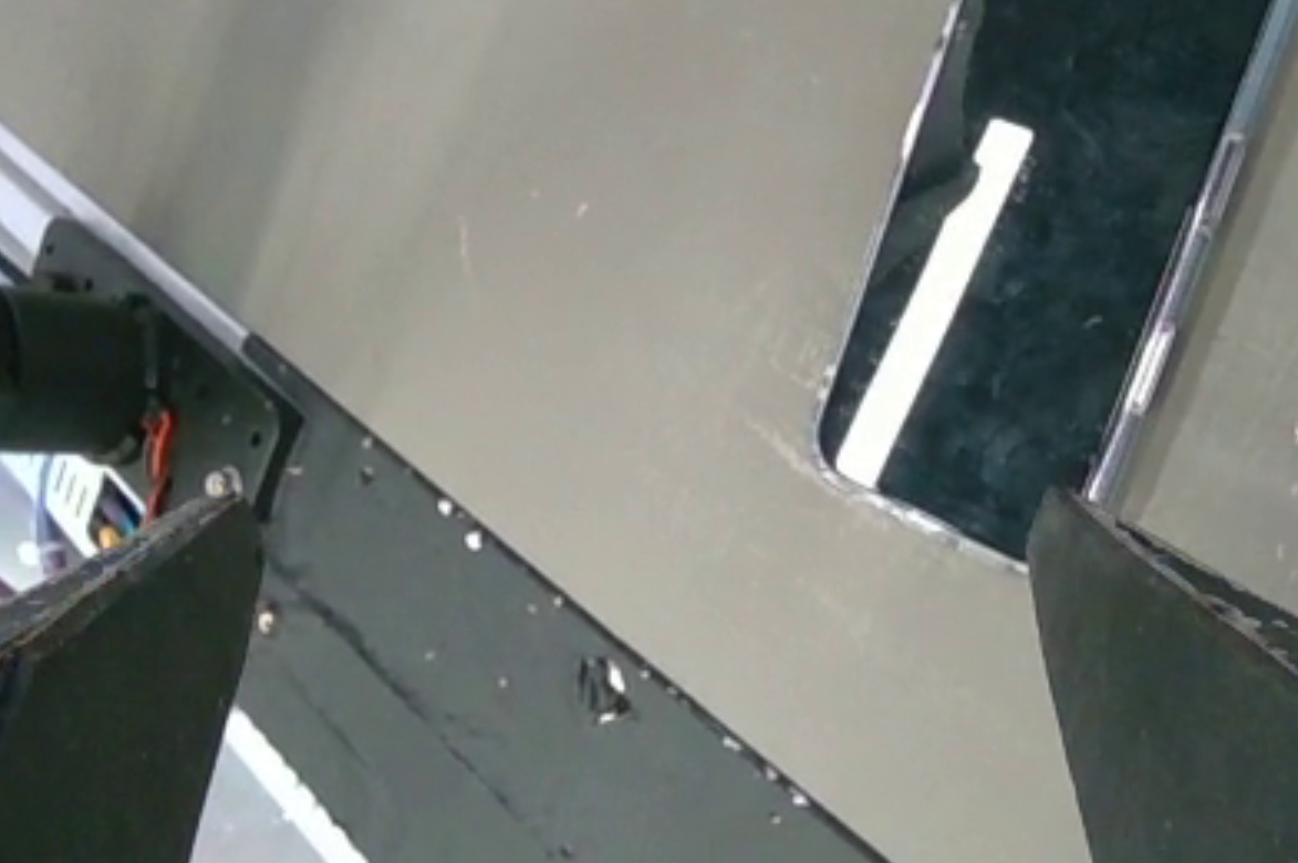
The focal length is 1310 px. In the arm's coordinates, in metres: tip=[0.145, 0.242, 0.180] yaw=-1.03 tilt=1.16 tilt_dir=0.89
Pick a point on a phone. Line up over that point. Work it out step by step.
Phone: at (1123, 18)
Spot straight below the gripper: (1133, 547)
Gap right in the picture ≈ 0.009 m
Gap up in the picture ≈ 0.114 m
Picture right, in the arm's axes = (cos(yaw), sin(yaw)) = (cos(-1.03), sin(-1.03)) = (0.515, -0.857)
Picture up, in the arm's axes = (-sin(yaw), cos(yaw)) = (0.857, 0.515)
Move = gap right × picture right + gap up × picture up = 0.009 × (0.515, -0.857) + 0.114 × (0.857, 0.515) = (0.102, 0.051) m
Goal = tip + move = (0.145, 0.242) + (0.102, 0.051) = (0.247, 0.293) m
Distance to move = √(0.102² + 0.051²) = 0.114 m
Already lined up (within 0.02 m)? 0.114 ≥ 0.02, so no
